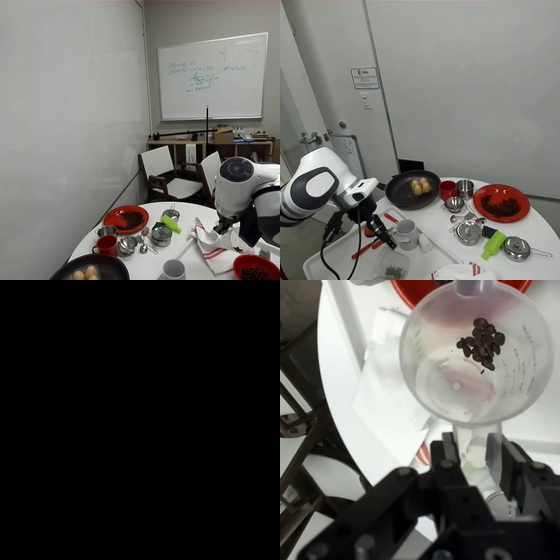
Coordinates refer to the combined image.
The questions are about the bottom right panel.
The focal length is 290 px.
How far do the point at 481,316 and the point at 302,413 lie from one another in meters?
1.119

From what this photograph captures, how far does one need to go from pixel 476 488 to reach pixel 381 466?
0.566 meters

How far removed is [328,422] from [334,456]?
20.6cm

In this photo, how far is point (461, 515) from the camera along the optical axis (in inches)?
3.56

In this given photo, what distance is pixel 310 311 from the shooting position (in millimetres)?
1607

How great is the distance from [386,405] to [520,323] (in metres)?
0.291

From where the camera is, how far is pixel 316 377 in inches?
67.79

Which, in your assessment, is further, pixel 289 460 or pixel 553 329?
pixel 289 460

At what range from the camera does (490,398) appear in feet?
0.585

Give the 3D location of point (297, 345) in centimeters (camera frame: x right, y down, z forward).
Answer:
(-48.3, -29.4, 112.3)

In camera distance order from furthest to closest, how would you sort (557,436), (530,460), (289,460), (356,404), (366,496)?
(289,460)
(356,404)
(557,436)
(530,460)
(366,496)

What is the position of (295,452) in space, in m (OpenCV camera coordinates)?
(-0.517, 0.136, 1.183)

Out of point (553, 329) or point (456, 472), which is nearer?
point (456, 472)

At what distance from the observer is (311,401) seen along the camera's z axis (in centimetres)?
122.1

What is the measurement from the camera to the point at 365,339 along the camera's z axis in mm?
458

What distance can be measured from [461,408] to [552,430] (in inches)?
11.16

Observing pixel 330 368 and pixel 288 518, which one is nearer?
pixel 330 368

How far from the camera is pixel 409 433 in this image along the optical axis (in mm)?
428

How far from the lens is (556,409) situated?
1.265ft

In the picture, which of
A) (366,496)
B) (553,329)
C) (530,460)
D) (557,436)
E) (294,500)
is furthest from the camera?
(294,500)

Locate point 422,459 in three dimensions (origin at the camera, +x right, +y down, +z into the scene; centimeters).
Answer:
(0.4, 6.3, 45.8)

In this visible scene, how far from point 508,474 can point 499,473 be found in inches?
0.45

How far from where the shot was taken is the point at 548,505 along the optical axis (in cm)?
9.6
